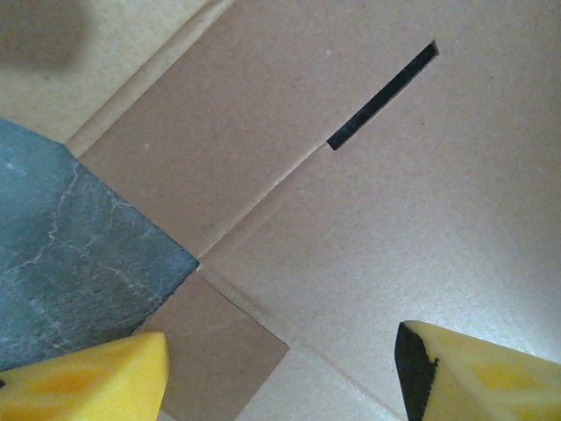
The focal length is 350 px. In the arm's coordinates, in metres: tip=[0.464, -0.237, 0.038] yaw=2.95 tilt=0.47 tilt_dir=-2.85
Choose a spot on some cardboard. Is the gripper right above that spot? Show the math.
Cardboard: at (223, 353)
Spot straight below the gripper: (256, 306)
Gap right in the picture: about -0.011 m
Gap up in the picture: about -0.014 m
Picture right, in the arm's axes = (cos(yaw), sin(yaw)) = (cos(2.95), sin(2.95)) = (-0.982, 0.190)
Picture up, in the arm's axes = (-sin(yaw), cos(yaw)) = (-0.190, -0.982)
Move = gap right * picture right + gap up * picture up = -0.011 * (-0.982, 0.190) + (-0.014) * (-0.190, -0.982) = (0.013, 0.012) m
Target = tip + move = (0.464, -0.237) + (0.013, 0.012) = (0.477, -0.225) m
Length of the move = sqrt(0.013^2 + 0.012^2) = 0.018 m
Lined up (within 0.02 m)? 0.018 < 0.02, so yes
